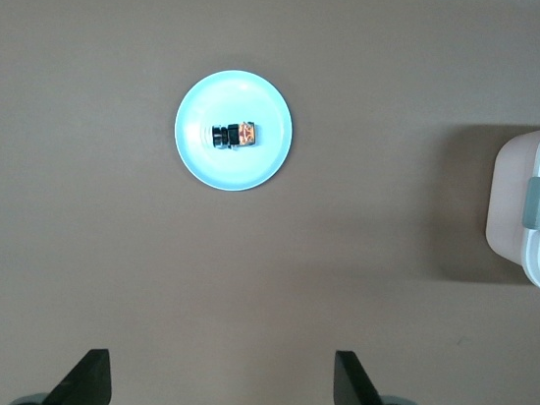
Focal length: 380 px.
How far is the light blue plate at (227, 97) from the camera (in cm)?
59.1
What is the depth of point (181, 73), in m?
0.607
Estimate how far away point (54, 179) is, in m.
0.642
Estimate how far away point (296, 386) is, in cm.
68.3
